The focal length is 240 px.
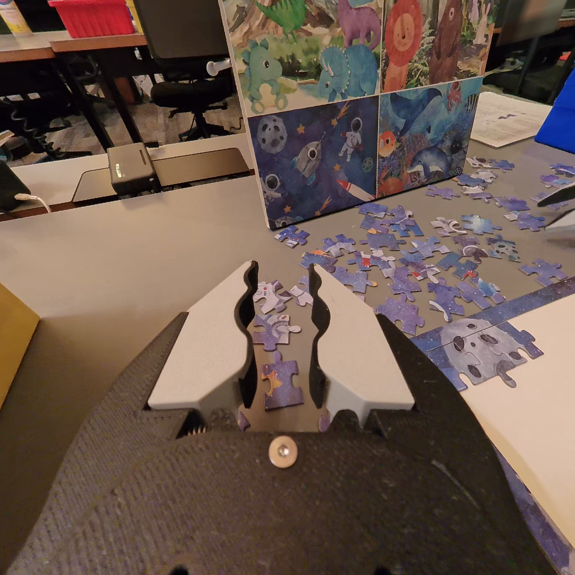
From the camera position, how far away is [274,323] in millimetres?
206

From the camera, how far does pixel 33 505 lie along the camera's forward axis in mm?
137

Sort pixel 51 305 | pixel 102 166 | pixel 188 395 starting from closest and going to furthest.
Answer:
pixel 188 395 → pixel 51 305 → pixel 102 166

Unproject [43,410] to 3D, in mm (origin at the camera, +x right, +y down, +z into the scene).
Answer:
(-170, 85, 168)

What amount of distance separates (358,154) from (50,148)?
180.0 cm

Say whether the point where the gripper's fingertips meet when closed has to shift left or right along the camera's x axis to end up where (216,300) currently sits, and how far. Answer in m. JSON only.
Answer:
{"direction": "left", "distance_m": 0.030}

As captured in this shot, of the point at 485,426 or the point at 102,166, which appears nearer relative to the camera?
the point at 485,426

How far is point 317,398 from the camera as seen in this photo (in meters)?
0.154

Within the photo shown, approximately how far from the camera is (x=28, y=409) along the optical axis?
169 mm

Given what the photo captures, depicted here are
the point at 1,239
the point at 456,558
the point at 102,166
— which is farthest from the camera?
the point at 102,166

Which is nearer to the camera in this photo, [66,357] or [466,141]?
[66,357]

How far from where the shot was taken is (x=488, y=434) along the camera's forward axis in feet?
0.496

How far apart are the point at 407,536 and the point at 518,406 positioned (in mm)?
184

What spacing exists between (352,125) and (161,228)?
0.821 feet

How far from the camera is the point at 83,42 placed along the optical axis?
3.268 ft

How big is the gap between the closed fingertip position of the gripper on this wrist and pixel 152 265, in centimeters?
17.6

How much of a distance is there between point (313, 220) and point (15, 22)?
2.088 metres

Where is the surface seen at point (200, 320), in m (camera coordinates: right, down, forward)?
(-0.032, 0.012, 0.090)

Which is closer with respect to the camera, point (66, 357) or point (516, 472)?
point (516, 472)

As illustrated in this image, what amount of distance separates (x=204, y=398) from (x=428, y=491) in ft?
0.172

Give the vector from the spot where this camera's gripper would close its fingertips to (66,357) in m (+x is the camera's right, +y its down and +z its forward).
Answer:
(-0.175, 0.070, 0.039)

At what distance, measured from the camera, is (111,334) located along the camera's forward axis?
204 millimetres

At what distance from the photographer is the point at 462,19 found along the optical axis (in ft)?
0.836

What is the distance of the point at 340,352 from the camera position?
0.255ft

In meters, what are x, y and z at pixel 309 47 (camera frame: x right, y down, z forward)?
(0.020, -0.217, 0.218)

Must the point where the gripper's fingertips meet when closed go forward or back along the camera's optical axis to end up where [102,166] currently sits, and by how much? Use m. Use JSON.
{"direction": "forward", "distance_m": 0.254}

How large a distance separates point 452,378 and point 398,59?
312 mm
